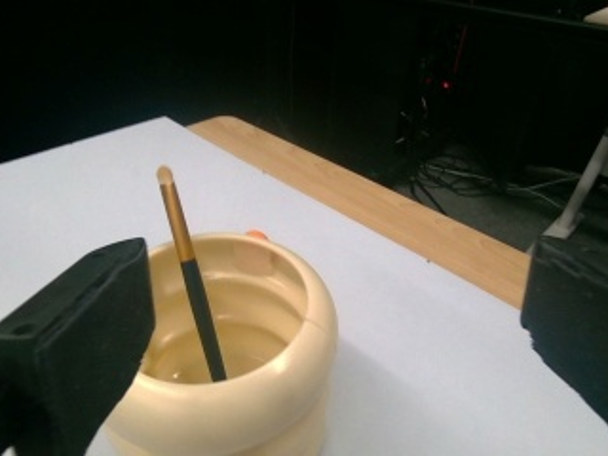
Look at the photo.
Which is further into the scene, the cream ribbed cup at (232, 314) or the surface at (479, 76)? Reply in plain English. Answer: The surface at (479, 76), it's more distant.
Judging by depth only, is the surface at (361, 52) nearer to the viewer than the surface at (570, 342)? Answer: no
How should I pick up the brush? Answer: Grip it gently by the part sticking up above the rim and lift it straight out.
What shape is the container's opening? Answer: The container's opening is round.
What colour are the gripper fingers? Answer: The gripper fingers are black.
For this image, determine the depth of the surface at (80, 388). (in inches) Reply in plain English. Answer: It's roughly 2.5 in from the lens.
